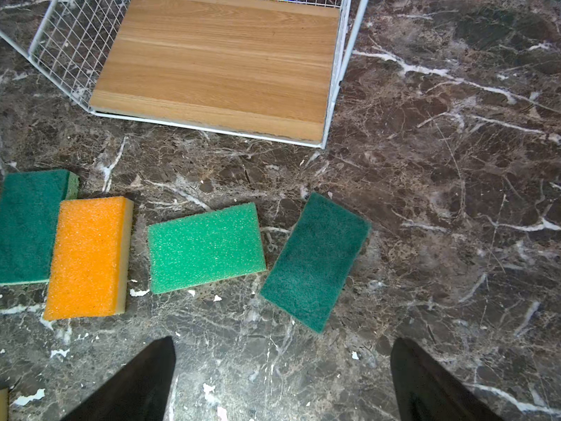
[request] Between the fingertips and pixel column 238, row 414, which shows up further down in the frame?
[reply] Pixel column 238, row 414 is further down in the frame.
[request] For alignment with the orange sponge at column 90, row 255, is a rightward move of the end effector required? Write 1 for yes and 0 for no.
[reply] 0
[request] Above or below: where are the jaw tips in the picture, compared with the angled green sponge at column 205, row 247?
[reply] In the picture, the jaw tips are below the angled green sponge at column 205, row 247.
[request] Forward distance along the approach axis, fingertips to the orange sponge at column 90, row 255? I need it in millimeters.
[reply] 144 mm along the approach axis.
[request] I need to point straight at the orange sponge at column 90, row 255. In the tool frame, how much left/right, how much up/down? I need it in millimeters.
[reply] The in-plane displacement from the gripper axis to the orange sponge at column 90, row 255 amounts to 196 mm to the left and 56 mm down.
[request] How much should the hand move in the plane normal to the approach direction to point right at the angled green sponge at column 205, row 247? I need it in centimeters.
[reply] The in-plane displacement from the gripper axis to the angled green sponge at column 205, row 247 amounts to 7.6 cm to the left and 4.9 cm down.
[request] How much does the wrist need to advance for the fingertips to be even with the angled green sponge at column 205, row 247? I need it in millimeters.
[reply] About 145 mm.
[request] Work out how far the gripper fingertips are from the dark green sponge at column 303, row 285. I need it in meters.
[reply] It's 0.140 m.
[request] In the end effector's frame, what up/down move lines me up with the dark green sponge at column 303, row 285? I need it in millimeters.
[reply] For the arm to point straight at the dark green sponge at column 303, row 285, its up/down shift in the gripper's own frame is 73 mm down.
